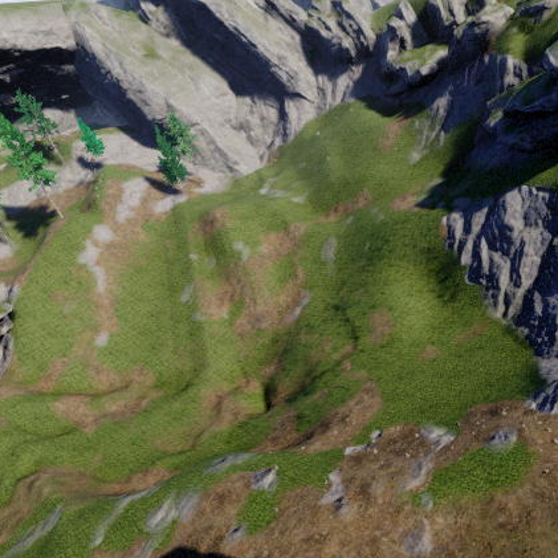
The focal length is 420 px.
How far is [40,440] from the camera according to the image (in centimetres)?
3864

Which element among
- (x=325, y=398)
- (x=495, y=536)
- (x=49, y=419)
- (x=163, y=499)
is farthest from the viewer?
(x=49, y=419)

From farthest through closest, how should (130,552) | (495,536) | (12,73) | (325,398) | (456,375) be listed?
(12,73)
(325,398)
(456,375)
(130,552)
(495,536)

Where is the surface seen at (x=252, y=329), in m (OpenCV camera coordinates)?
(-2.95, 5.92, 48.79)

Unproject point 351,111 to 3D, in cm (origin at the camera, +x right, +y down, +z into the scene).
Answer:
(1212, -2713, 7090)

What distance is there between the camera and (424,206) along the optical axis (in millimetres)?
45042

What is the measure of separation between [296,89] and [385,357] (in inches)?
2255

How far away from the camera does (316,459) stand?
84.1ft

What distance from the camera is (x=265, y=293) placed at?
169ft

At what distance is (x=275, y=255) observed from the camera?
182 feet

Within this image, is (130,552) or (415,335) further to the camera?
(415,335)

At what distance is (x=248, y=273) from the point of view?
53.5m

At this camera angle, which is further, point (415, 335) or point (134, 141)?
point (134, 141)

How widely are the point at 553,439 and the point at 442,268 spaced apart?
2296 centimetres

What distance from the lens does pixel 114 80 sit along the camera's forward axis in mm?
77163

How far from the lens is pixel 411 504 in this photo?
19373mm

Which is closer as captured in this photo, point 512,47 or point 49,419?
point 49,419

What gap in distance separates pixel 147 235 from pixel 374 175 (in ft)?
110

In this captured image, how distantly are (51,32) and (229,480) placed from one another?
83.4 m

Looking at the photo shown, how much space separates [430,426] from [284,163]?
57.7 metres

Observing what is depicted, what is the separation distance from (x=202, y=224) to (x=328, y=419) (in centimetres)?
3905

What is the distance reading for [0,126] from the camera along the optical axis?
197 feet

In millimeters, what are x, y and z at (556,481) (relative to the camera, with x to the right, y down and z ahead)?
(12005, 8785, 17265)
